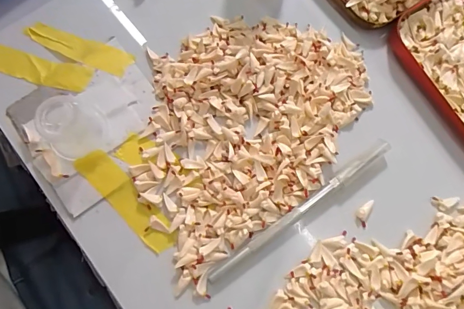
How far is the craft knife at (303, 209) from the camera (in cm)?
24.2
